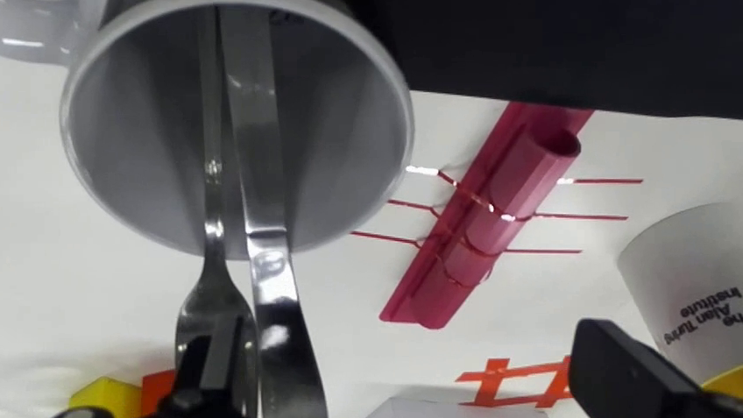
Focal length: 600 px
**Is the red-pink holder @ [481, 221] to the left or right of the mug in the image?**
right

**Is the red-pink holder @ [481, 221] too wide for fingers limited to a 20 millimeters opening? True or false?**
true

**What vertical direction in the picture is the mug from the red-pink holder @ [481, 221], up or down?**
up

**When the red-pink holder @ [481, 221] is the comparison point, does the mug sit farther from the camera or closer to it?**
closer

